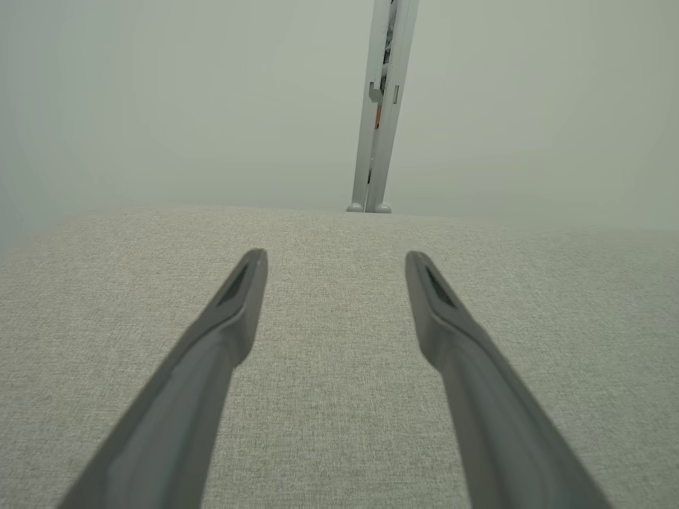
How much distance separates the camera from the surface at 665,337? 11.7 in
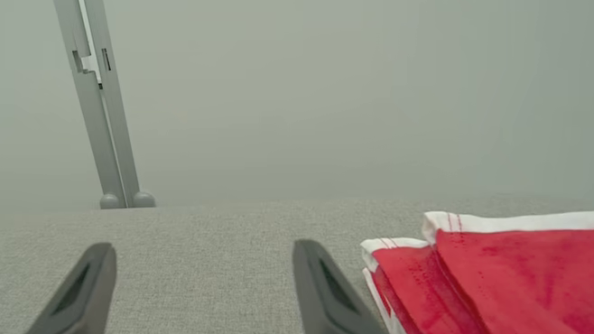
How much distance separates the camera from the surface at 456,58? 30.6 in
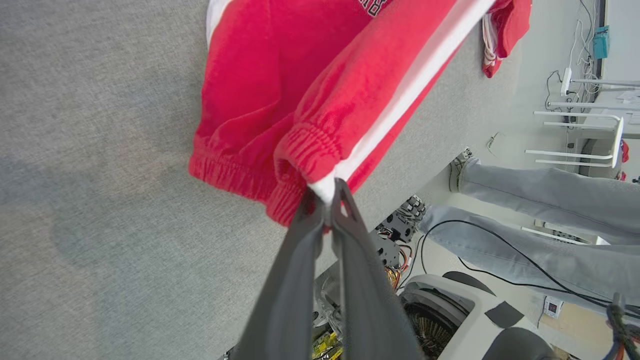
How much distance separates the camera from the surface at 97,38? 5.1 in
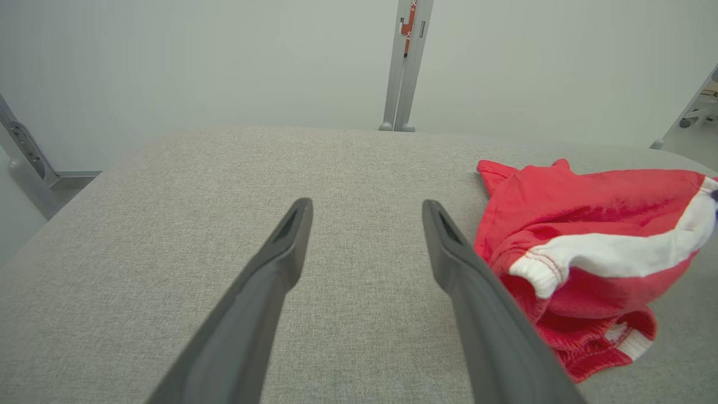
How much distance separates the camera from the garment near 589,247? 5.7 in
